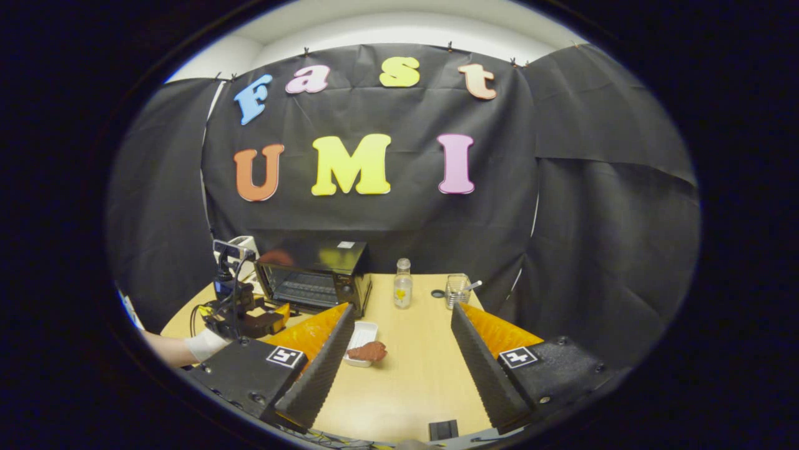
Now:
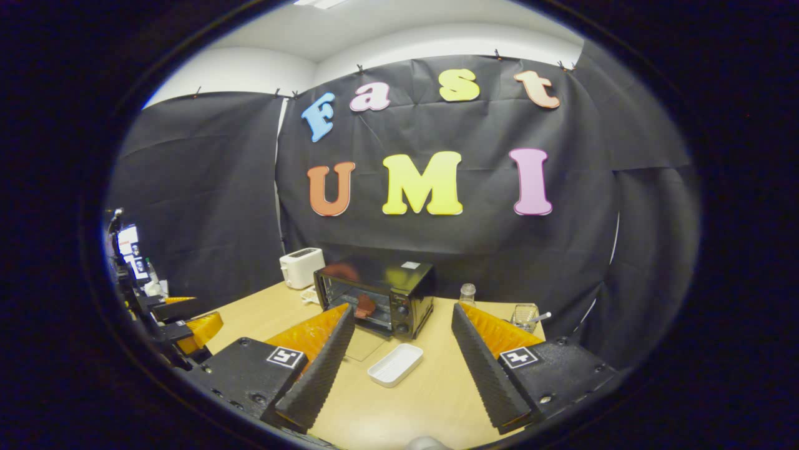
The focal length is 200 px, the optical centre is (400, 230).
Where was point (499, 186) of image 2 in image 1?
[425, 167]
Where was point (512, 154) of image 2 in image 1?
[440, 138]
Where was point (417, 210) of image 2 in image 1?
[346, 190]
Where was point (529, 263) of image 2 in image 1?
[453, 237]
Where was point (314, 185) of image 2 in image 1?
[241, 170]
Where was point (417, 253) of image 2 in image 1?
[348, 232]
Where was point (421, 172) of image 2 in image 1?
[350, 154]
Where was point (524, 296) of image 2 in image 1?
[452, 267]
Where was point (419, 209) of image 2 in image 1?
[348, 189]
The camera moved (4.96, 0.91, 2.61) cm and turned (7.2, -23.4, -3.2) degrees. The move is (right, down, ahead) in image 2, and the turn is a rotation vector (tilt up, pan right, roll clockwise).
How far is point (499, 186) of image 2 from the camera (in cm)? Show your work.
Same point in image 1: (425, 167)
Lens distortion: too large to triangulate
Estimated depth ≈ 70.1 cm
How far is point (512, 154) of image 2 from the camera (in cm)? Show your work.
Same point in image 1: (440, 138)
Lens distortion: too large to triangulate
Estimated depth ≈ 65.5 cm
